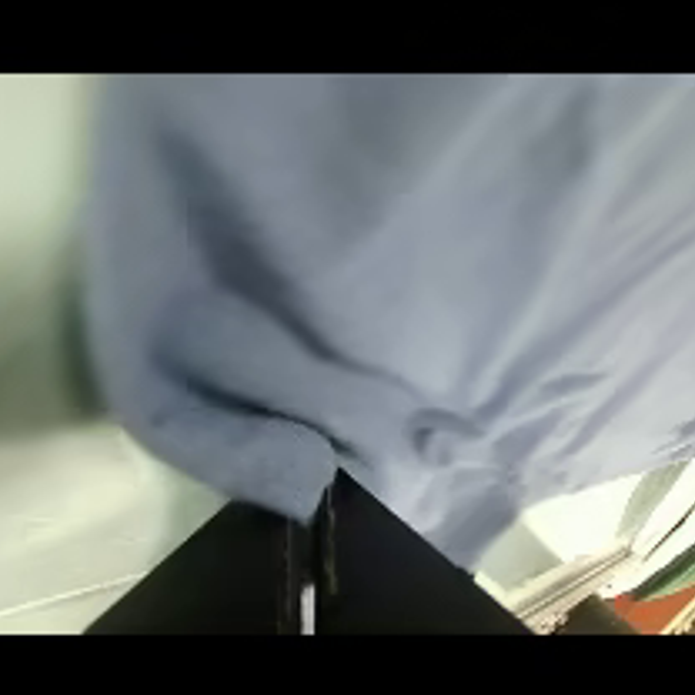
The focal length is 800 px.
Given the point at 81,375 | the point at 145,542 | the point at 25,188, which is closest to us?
the point at 25,188

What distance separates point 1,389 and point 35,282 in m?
0.021

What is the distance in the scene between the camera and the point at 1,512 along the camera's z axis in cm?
14.6

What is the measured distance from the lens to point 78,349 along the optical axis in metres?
0.133

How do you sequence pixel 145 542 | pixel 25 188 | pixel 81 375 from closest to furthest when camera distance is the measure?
pixel 25 188 < pixel 81 375 < pixel 145 542

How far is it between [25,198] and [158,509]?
0.297 ft

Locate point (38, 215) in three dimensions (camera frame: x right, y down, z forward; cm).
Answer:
(-4.4, -1.9, 11.3)

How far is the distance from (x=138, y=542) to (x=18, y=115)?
0.361ft

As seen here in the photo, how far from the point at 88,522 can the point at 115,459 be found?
0.018 metres

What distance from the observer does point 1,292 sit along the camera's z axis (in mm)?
117

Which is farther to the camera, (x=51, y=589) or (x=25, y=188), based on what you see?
(x=51, y=589)

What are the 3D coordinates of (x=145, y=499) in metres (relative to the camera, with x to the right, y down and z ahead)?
(-0.044, 0.033, 0.173)

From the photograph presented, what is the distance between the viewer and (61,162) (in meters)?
0.110

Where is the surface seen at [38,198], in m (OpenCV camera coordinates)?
(-0.043, -0.021, 0.111)

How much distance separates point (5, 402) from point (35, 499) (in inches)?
1.11

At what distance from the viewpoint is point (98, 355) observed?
0.137 metres

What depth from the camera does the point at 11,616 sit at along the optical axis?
16.8 cm

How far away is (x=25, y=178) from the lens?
0.108 metres

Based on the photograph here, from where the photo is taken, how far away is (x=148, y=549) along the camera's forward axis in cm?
18.7

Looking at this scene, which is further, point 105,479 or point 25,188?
point 105,479

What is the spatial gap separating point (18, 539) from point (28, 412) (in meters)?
0.034

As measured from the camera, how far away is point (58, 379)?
0.442ft

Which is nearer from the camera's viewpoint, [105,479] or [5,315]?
[5,315]
